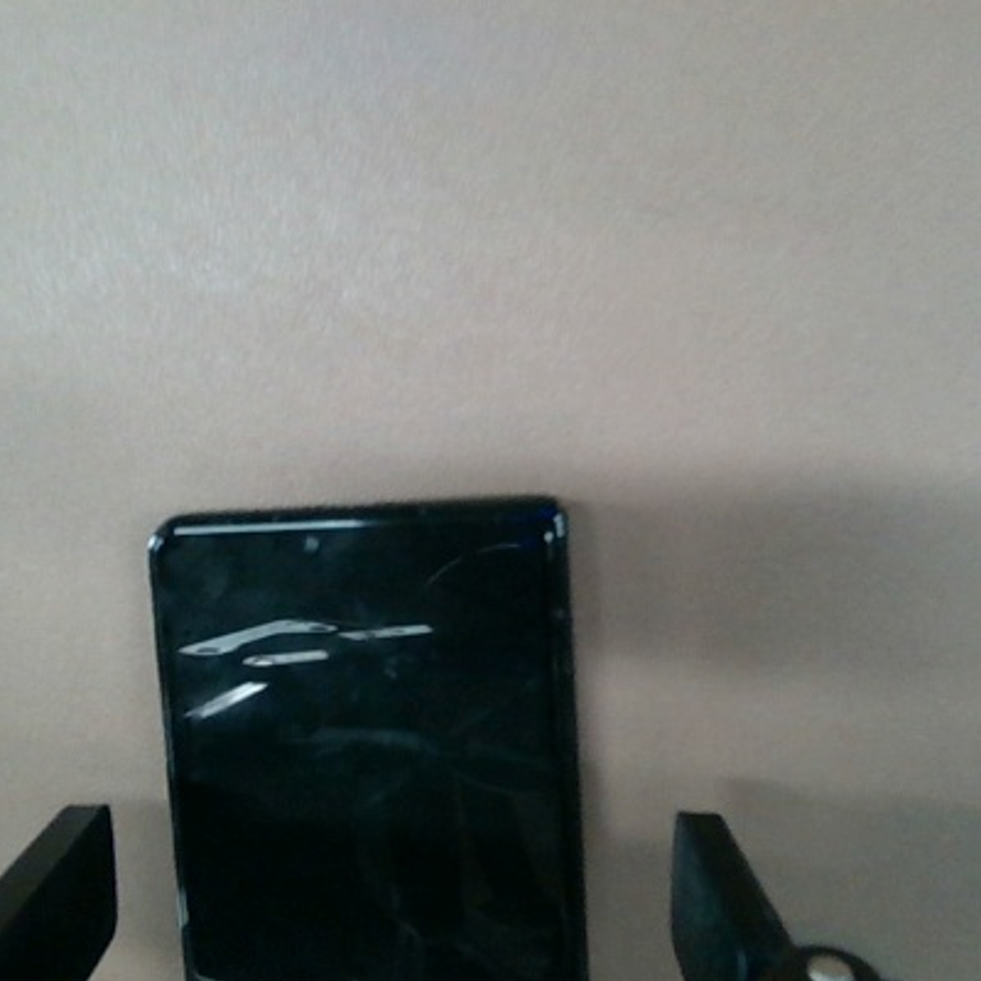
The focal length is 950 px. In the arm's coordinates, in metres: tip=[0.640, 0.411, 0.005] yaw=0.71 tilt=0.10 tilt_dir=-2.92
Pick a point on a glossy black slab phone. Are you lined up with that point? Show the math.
Glossy black slab phone: at (369, 663)
Going straight down, the gripper lands at: (402, 834)
Offset right in the picture ~ -0.004 m
Offset up in the picture ~ 0.030 m
Picture right, in the arm's axes = (cos(yaw), sin(yaw)) = (cos(0.71), sin(0.71)) = (0.758, 0.652)
Picture up, in the arm's axes = (-sin(yaw), cos(yaw)) = (-0.652, 0.758)
Move = offset right * picture right + offset up * picture up = -0.004 * (0.758, 0.652) + 0.030 * (-0.652, 0.758) = (-0.023, 0.020) m
Goal = tip + move = (0.640, 0.411) + (-0.023, 0.020) = (0.617, 0.431) m
Length of the move = sqrt((-0.023)**2 + 0.020**2) = 0.030 m
Lined up (within 0.02 m)? 0.030 >= 0.02, so no
